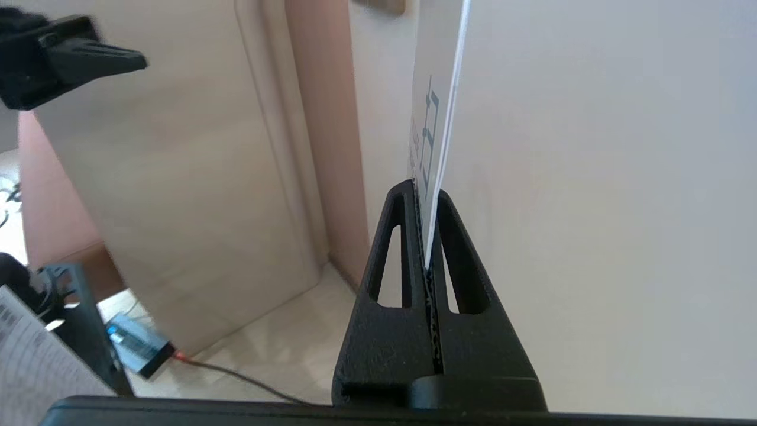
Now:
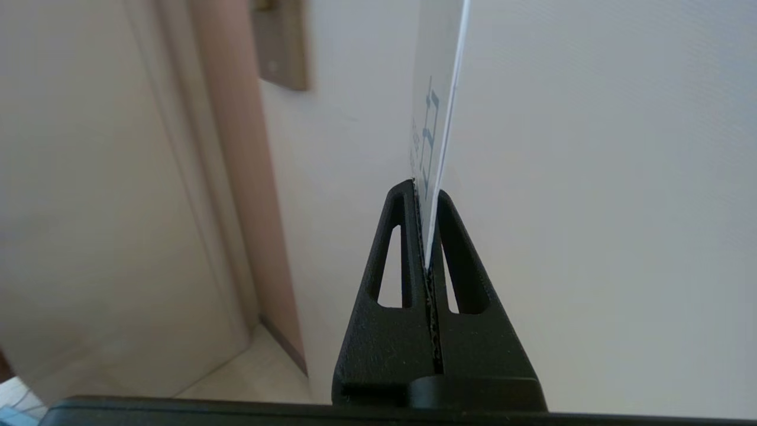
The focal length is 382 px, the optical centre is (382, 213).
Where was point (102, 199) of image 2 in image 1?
[192, 133]
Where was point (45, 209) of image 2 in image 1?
[145, 141]
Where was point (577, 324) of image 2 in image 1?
[723, 283]
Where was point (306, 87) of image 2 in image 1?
[404, 10]
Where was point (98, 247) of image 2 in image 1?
[189, 179]
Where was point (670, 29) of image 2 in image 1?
out of view
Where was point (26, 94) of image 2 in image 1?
[127, 27]
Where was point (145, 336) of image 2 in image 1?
[228, 265]
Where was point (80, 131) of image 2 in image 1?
[173, 65]
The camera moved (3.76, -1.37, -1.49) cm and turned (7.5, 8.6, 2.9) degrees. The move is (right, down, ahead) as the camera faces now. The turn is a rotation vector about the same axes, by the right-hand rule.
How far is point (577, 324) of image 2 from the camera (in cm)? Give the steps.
In image 1: (723, 283)
Lens distortion: small
With the camera's turn undone = (723, 283) rotated by (-7.5, -8.6, -2.9) degrees = (643, 311)
Disparity in x = 643 − 577 = 66 px
Pixels from centre = 643 − 382 = 261 px
Depth = (focal length × move right − pixels from centre × move ahead) / disparity = (382 × 3.76 − 261 × (-1.49)) / 66 = (1436.32 − (-388.89)) / 66 = 1825.21 / 66 = 27.7 cm
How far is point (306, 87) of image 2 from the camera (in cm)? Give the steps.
In image 1: (404, 10)
Lens distortion: small
With the camera's turn undone = (404, 10) rotated by (-7.5, -8.6, -2.9) degrees = (338, 70)
Disparity in x = 338 − 306 = 32 px
Pixels from centre = 338 − 382 = -44 px
Depth = (focal length × move right − pixels from centre × move ahead) / disparity = (382 × 3.76 − (-44) × (-1.49)) / 32 = (1436.32 − 65.56) / 32 = 1370.76 / 32 = 42.8 cm
